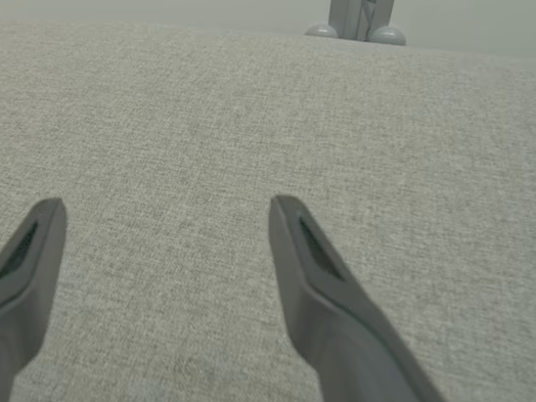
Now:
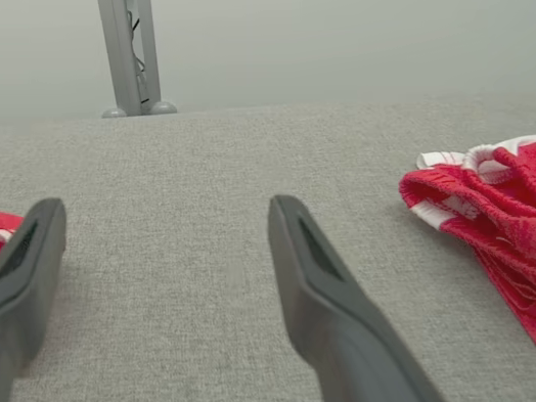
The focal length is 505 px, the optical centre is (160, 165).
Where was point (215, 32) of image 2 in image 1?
out of view
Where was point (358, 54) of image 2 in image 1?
out of view
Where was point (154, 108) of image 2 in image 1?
[376, 34]
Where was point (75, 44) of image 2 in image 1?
out of view
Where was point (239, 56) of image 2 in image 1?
out of view
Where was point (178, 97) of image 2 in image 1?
[413, 24]
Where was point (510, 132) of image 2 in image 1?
out of view
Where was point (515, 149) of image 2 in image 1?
out of view
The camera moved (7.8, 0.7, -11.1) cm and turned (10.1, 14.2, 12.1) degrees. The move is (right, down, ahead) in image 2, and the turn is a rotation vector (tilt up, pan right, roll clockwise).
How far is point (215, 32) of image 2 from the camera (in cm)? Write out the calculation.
Match in image 1: out of view, so can't triangulate
Depth by eye ≈ 67.6 cm
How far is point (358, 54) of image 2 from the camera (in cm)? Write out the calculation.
Match in image 1: out of view, so can't triangulate
Depth by eye ≈ 68.2 cm
